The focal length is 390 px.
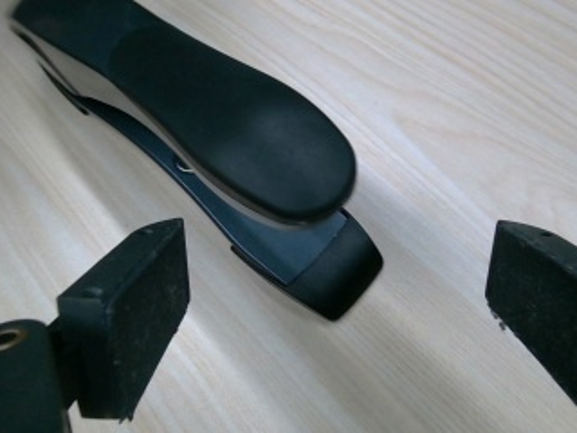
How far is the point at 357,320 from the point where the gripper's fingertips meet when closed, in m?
0.082

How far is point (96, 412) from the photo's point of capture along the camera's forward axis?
2.76 inches

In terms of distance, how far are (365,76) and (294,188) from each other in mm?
154

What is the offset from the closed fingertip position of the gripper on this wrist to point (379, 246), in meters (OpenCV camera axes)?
(0.031, 0.008, 0.079)

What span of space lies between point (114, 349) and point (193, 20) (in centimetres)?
24.5

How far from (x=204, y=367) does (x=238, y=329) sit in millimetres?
23

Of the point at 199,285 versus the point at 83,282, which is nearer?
the point at 83,282

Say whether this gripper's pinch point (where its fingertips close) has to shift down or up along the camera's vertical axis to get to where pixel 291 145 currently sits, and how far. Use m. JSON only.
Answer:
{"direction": "up", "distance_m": 0.025}

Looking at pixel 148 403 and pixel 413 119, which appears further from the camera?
pixel 413 119

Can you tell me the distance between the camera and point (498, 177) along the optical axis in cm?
19.5

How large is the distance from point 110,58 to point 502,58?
204 mm

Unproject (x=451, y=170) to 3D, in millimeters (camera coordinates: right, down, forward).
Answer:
(85, -24, 199)

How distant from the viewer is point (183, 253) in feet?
0.322

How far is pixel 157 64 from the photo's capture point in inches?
4.85

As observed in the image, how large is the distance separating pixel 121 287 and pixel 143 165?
17.0cm

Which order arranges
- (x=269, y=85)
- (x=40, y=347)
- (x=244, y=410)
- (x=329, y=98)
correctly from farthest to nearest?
(x=329, y=98) > (x=244, y=410) > (x=269, y=85) > (x=40, y=347)

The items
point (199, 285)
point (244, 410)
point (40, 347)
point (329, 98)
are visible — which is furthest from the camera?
point (329, 98)

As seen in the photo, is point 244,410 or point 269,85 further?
point 244,410

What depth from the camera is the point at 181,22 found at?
259mm

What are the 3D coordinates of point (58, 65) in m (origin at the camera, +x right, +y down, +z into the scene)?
(-0.097, -0.064, 0.169)

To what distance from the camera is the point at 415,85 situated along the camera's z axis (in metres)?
0.219

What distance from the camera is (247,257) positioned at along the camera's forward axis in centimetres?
18.2

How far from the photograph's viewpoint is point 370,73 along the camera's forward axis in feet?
0.742

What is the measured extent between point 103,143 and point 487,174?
21.5cm

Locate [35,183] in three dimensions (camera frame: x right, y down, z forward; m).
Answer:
(-0.146, -0.019, 0.231)

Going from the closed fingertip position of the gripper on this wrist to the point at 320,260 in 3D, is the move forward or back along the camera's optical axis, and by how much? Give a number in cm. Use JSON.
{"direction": "forward", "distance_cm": 6.5}

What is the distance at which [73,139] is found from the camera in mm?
238
